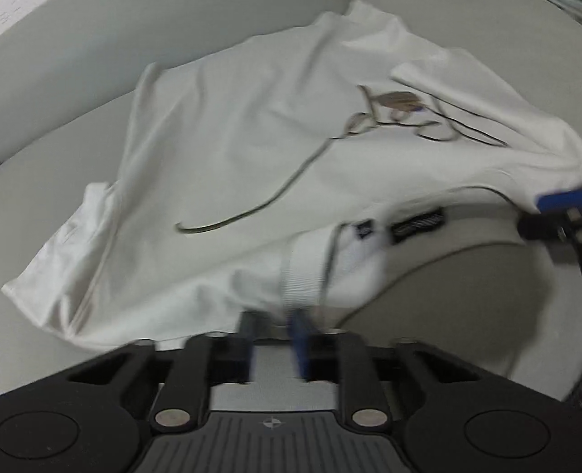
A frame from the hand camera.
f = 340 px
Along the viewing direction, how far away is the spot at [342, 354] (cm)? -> 9.3 cm
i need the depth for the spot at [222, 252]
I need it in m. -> 0.233 m
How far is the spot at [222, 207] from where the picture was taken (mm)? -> 263 mm
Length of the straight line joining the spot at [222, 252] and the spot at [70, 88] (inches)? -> 20.2 in
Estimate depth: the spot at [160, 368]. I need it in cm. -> 8.7 cm
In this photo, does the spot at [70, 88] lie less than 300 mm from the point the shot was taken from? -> nope
